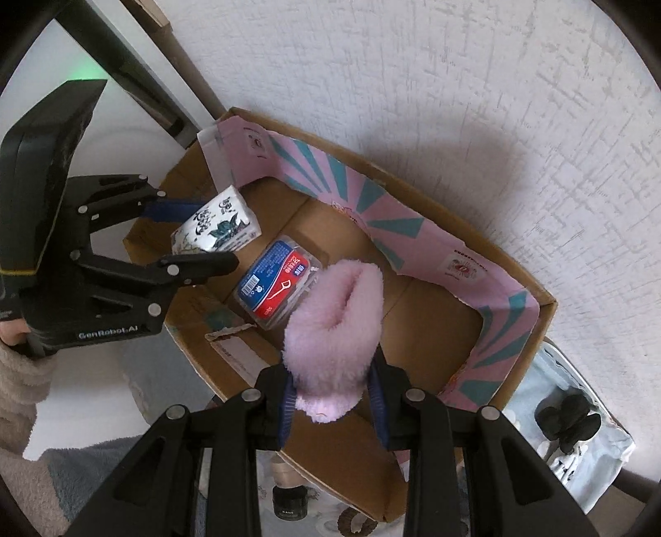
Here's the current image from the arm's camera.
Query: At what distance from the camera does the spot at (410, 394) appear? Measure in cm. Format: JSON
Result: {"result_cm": 7.3}
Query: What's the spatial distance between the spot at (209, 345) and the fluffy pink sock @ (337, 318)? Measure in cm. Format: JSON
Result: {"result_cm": 10.6}
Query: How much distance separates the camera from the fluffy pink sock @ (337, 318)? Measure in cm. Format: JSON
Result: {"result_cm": 10.8}
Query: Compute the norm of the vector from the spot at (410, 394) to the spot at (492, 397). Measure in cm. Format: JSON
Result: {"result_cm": 9.4}
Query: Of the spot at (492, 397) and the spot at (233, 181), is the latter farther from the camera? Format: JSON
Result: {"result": true}
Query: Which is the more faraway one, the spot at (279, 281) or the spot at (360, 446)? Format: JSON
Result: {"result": "spot at (279, 281)"}
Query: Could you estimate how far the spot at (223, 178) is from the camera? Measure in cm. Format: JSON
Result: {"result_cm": 23.6}
